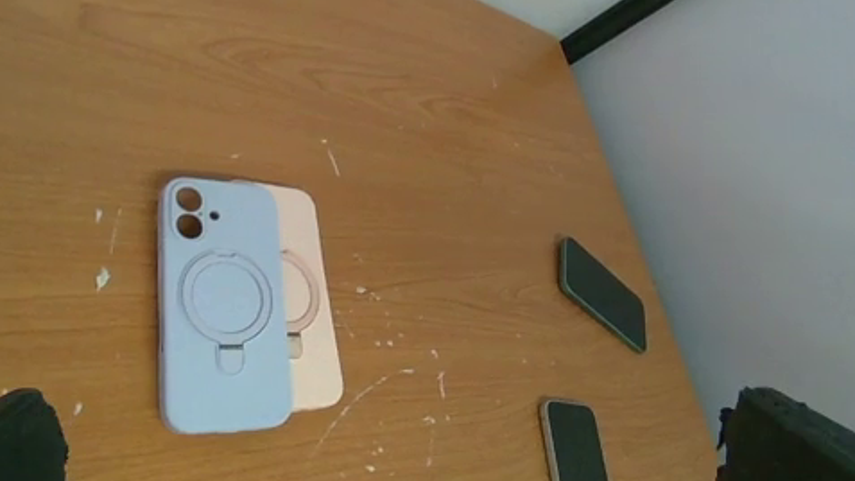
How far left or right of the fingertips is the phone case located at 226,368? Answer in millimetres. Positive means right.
-91
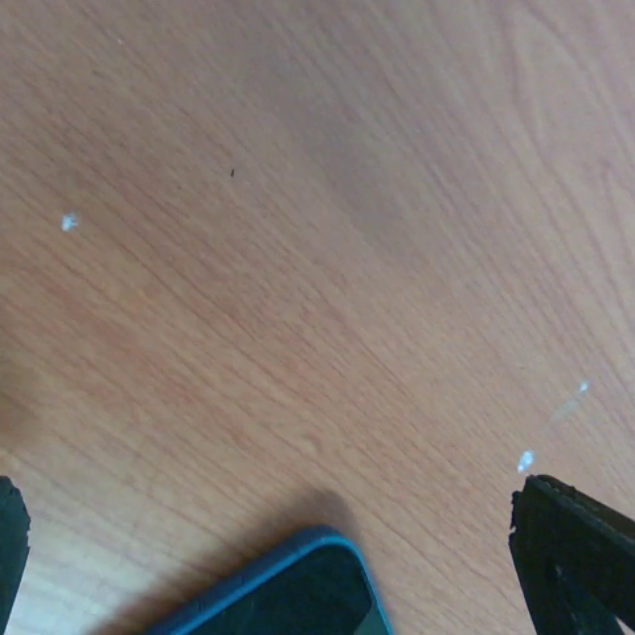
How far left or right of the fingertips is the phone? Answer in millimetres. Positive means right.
12
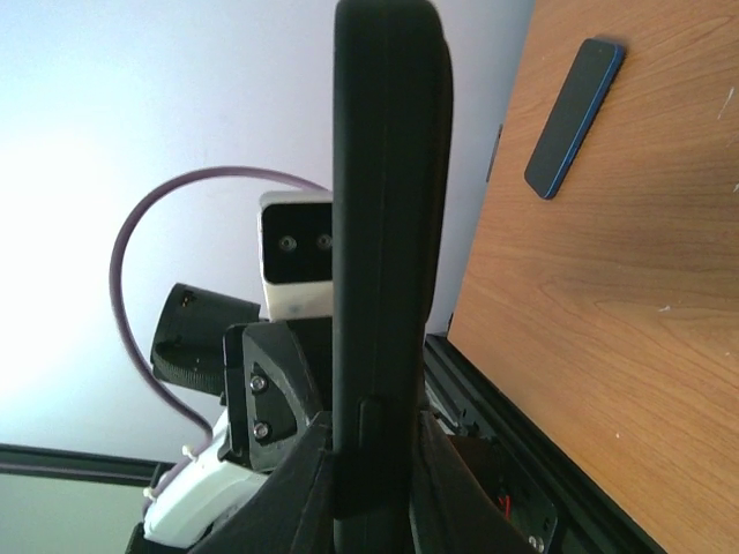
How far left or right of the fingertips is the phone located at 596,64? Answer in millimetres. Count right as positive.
198
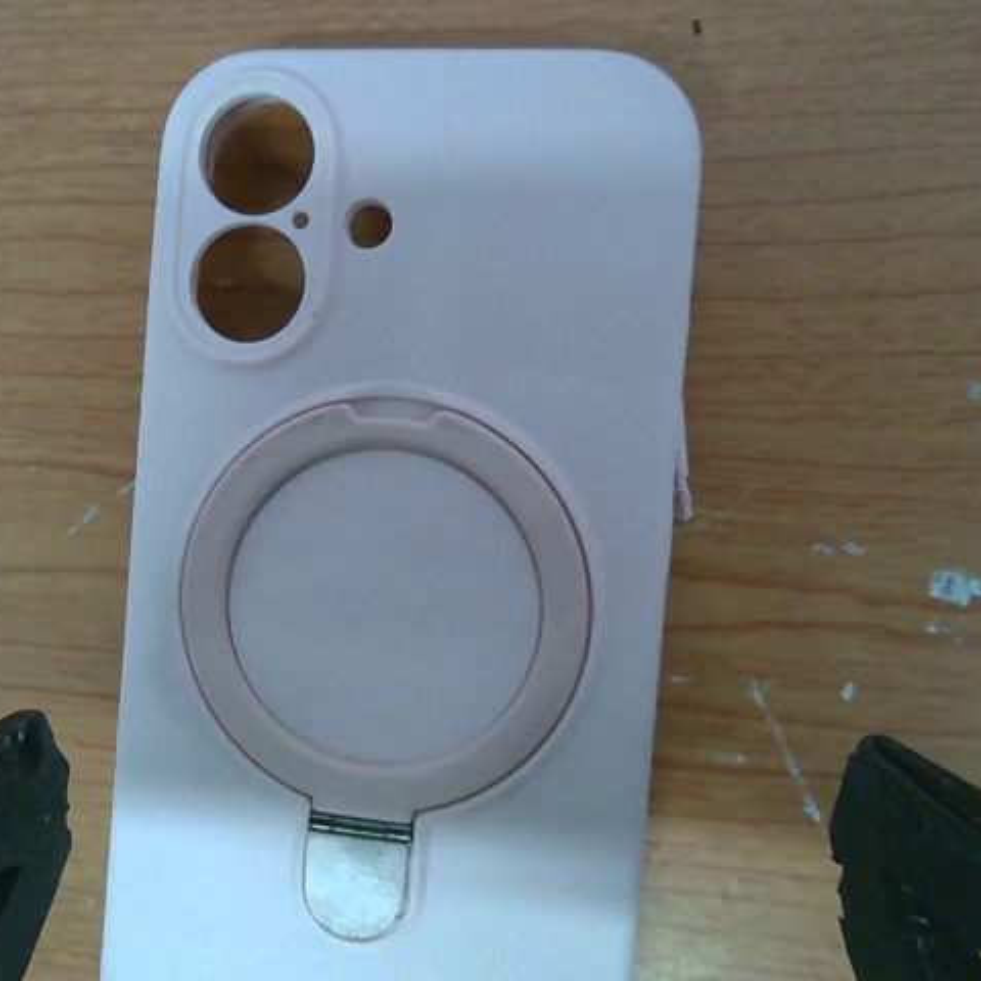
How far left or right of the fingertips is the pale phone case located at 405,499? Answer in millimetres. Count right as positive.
-7
